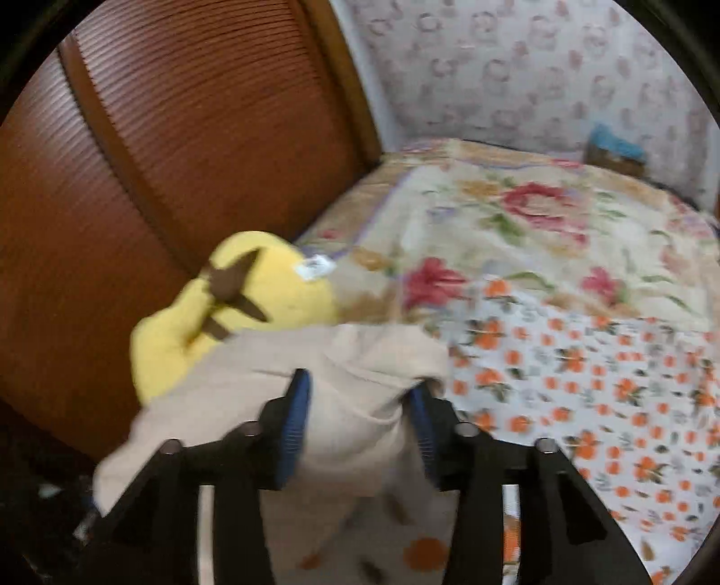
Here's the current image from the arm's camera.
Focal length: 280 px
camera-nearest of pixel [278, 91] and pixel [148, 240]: Pixel [148, 240]
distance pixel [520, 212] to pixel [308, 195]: 646 millimeters
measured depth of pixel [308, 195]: 857 millimeters
